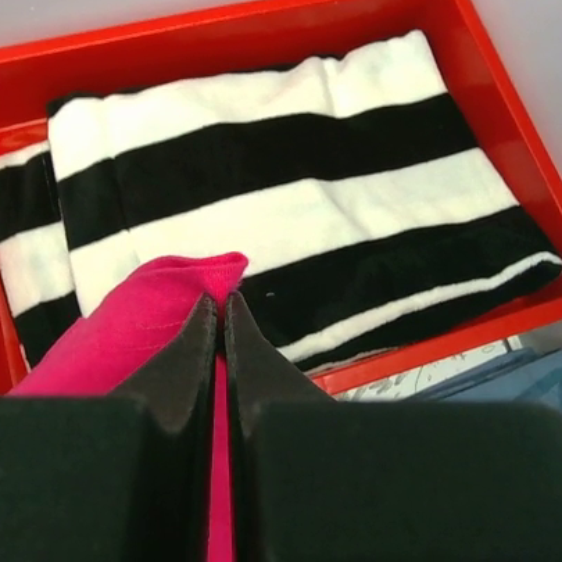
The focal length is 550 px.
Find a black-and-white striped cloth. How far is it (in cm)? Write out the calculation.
Pixel: (342, 172)
Endpoints: (68, 258), (497, 174)
Size in pixels = sqrt((497 - 68)**2 + (258 - 174)**2) = 437 px
Actual size ~ 33.7 cm
Distance = focal length * actual size / size in pixels = 550 * 33.7 / 437 = 42.4 cm
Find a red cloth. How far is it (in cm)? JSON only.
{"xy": [153, 322], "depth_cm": 16.7}
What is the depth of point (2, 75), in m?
0.394
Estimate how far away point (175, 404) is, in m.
0.077
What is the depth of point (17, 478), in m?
0.031
